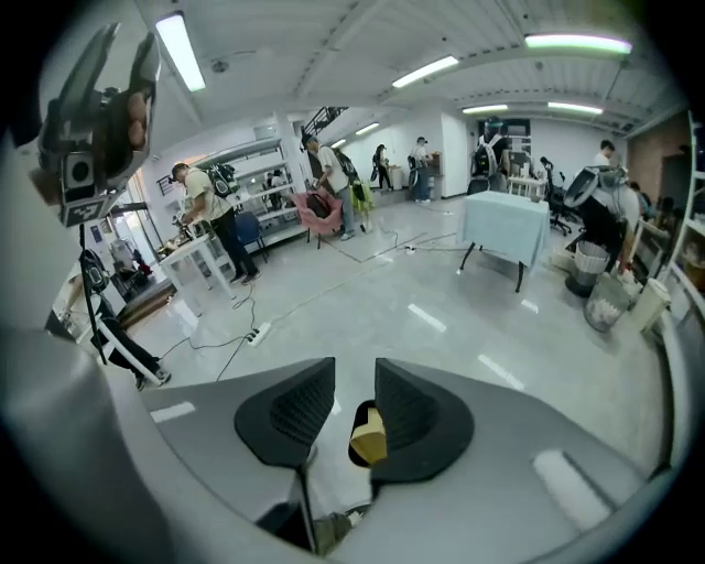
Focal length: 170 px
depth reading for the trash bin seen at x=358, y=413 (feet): 1.6
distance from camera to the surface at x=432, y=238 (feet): 7.0
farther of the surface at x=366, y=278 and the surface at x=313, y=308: surface at x=366, y=278
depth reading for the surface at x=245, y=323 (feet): 4.4
